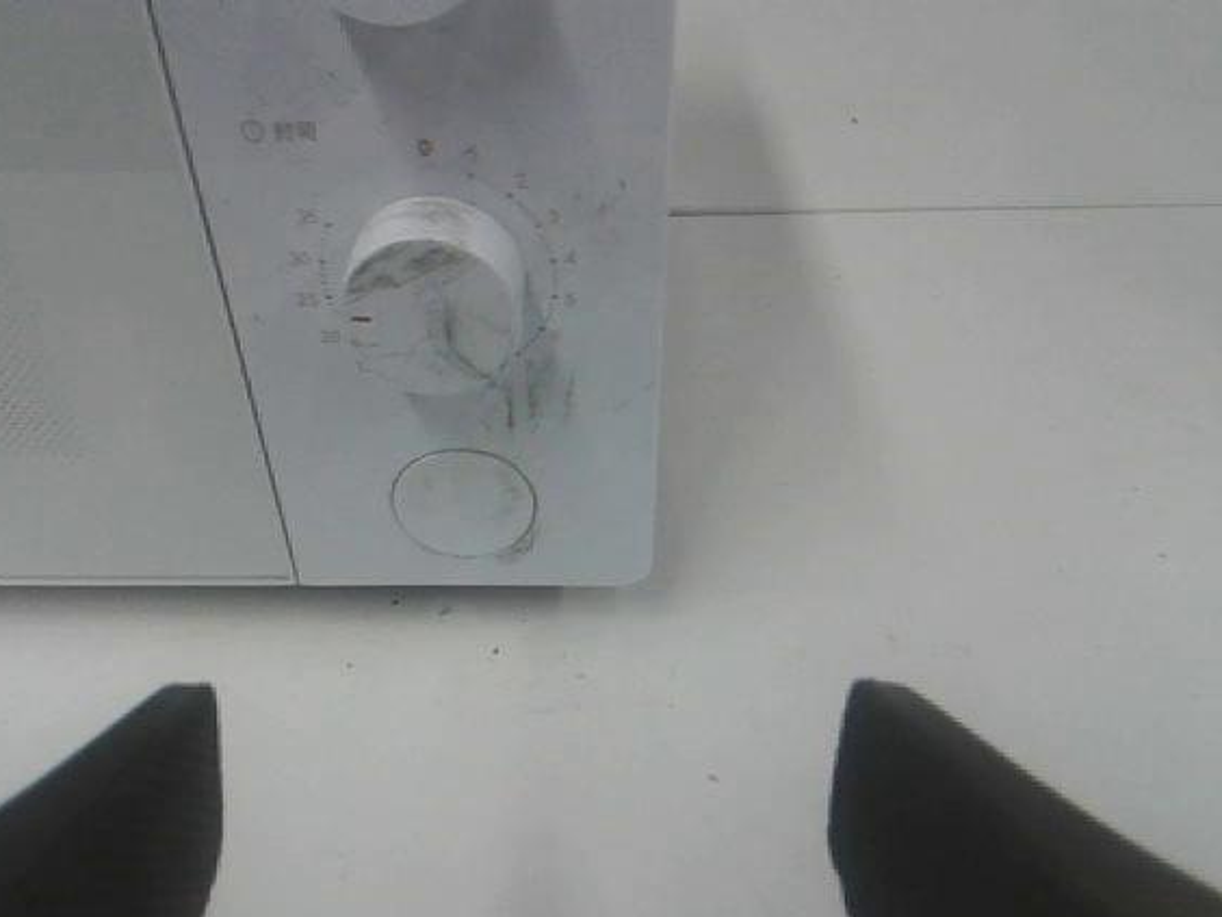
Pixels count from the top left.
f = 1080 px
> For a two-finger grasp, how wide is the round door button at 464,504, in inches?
1.4 inches, roughly.
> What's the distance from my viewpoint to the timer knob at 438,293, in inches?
That's 8.2 inches.
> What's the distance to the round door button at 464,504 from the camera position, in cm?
Approximately 26.4 centimetres.
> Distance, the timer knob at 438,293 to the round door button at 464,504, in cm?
Around 7.0 centimetres, point to point.
